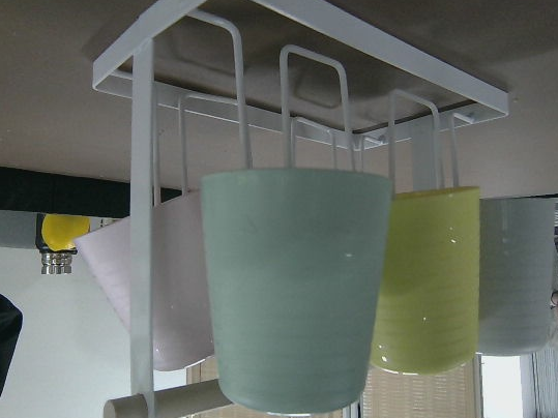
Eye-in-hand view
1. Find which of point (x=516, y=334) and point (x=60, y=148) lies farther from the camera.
Point (x=60, y=148).
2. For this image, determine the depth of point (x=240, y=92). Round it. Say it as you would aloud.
Twenty centimetres.
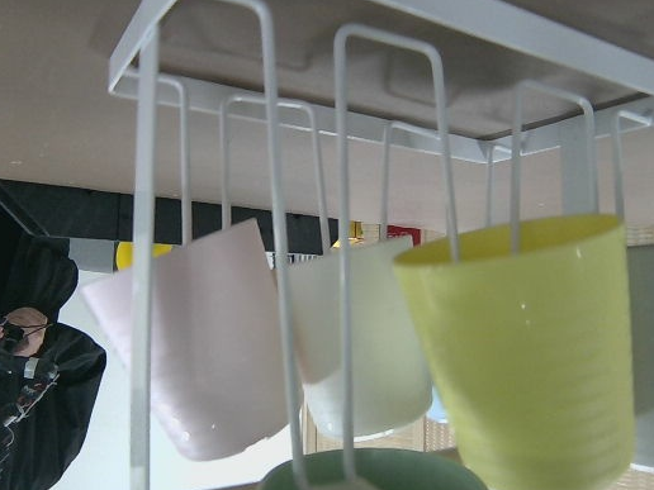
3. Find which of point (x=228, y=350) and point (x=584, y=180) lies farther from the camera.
Point (x=584, y=180).
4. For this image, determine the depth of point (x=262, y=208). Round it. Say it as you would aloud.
Sixty-six centimetres.
